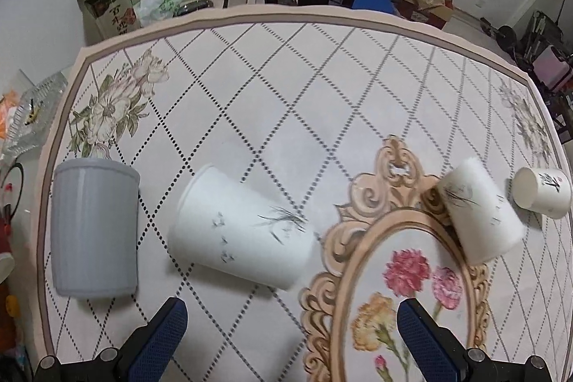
**Question:** how wide would u say the lettered white cup at pixel (226, 227) is
**Answer:** around 5.7 cm

**Question:** Roughly how long would you say the lettered white cup at pixel (226, 227) is?
**Answer:** around 8.8 cm

